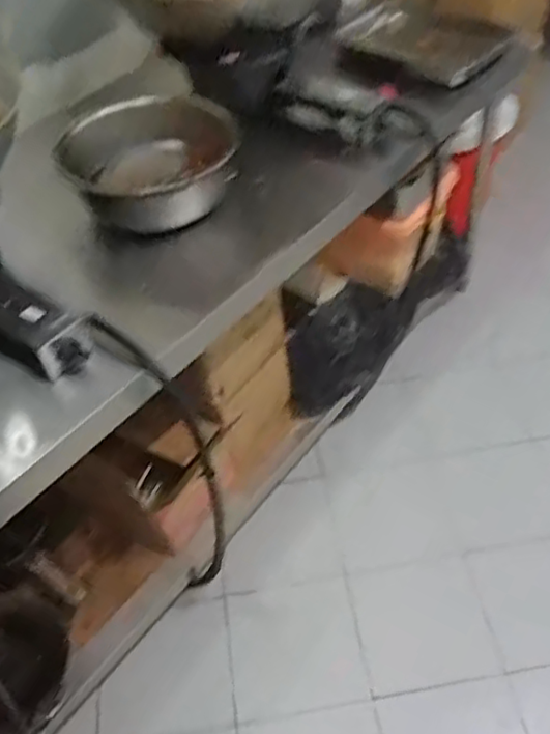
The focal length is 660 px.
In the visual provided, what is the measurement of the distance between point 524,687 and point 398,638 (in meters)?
0.32

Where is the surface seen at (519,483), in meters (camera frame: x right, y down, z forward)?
(0.682, 0.325, 1.788)

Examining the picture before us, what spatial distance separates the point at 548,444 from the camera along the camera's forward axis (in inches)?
72.00

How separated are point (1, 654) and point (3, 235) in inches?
31.98

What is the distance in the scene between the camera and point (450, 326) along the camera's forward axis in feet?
6.99

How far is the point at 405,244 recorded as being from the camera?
1.89m

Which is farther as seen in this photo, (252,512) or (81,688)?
(252,512)

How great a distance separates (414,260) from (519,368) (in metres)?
0.59

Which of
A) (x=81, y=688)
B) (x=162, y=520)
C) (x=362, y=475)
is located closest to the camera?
(x=81, y=688)

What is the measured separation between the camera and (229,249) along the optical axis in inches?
54.04

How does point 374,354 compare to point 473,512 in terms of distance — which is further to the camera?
point 374,354

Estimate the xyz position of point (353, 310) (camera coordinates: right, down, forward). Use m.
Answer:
(0.241, -0.170, 2.022)

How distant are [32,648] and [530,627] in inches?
45.05

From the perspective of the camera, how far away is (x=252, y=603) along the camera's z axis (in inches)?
60.54

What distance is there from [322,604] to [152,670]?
0.43 meters

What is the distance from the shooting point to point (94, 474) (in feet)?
4.64

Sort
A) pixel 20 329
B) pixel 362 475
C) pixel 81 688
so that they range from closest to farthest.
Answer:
pixel 20 329 → pixel 81 688 → pixel 362 475

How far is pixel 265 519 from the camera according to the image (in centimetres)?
165.6

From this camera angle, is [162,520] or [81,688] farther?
[162,520]

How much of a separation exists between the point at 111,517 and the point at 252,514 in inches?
14.40

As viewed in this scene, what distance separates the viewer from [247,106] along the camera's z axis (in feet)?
5.29

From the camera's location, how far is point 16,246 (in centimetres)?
136.7

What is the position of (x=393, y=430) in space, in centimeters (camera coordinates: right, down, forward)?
(34.8, 18.8, 191.7)
